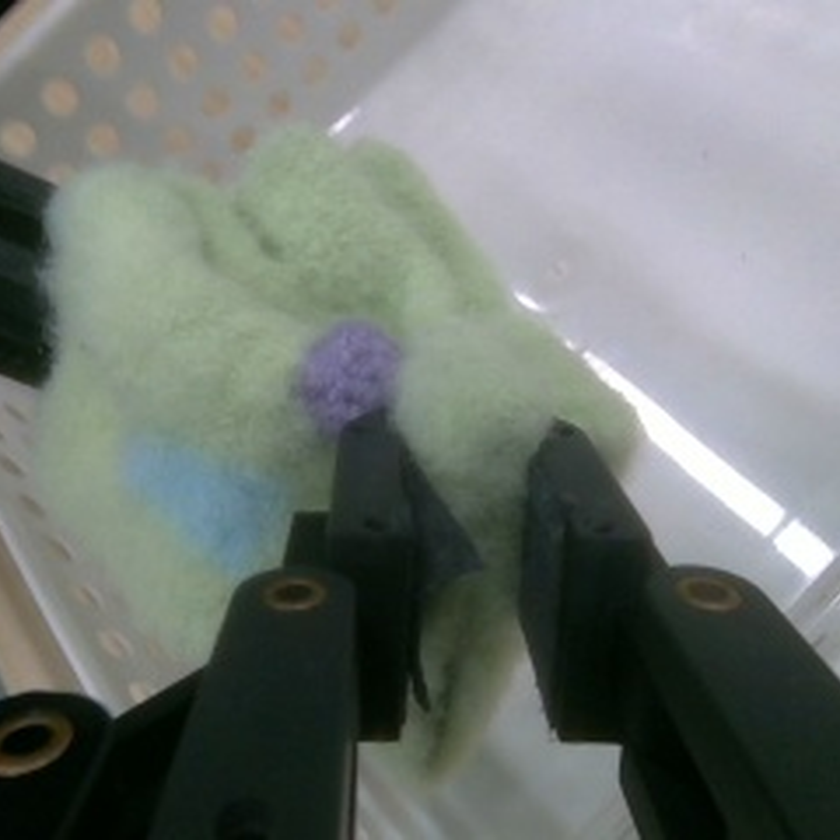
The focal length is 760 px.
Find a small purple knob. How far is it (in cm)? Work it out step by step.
Pixel: (348, 372)
Endpoints: (304, 397), (396, 345)
Span in the image = √((396 − 304)² + (397 − 345)²) = 106 px
Physical span ≈ 1.4 cm
Distance = focal length × physical span / span in the image = 760 × 1.4 / 106 = 10.0 cm
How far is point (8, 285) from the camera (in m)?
0.13
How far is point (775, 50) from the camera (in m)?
0.20
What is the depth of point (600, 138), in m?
0.21
